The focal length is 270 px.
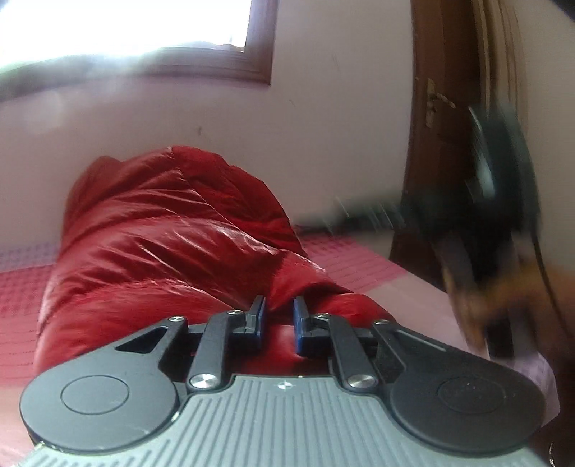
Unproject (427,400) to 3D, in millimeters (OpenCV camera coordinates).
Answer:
(33, 38, 49)

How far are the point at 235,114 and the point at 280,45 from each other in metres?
0.20

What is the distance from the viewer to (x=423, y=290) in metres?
0.42

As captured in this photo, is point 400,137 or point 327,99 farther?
point 400,137

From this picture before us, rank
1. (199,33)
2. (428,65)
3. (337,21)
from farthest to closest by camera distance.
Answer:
(428,65), (337,21), (199,33)

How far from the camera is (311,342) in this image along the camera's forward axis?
0.313 ft

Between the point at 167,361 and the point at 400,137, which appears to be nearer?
the point at 167,361

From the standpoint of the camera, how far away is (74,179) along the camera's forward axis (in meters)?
0.39

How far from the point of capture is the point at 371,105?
2.112 feet

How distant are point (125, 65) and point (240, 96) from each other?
25.0cm

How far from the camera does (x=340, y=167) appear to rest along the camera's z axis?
65.2 cm

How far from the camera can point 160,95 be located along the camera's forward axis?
41.8cm

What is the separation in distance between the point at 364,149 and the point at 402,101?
231 mm

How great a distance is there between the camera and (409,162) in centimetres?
77.6

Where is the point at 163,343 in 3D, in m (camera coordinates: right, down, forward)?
(-0.038, 0.032, 0.074)

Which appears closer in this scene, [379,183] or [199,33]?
[199,33]

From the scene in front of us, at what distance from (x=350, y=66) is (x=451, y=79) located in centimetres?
55.9

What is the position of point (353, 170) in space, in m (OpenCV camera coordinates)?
(0.172, -0.183, 0.674)

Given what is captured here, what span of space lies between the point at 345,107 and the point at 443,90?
52.0cm

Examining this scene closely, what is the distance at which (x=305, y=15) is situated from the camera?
47.9cm

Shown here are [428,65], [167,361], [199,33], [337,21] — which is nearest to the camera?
[167,361]

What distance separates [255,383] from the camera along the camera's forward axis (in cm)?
6.1

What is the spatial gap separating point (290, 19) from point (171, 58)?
28.9 centimetres
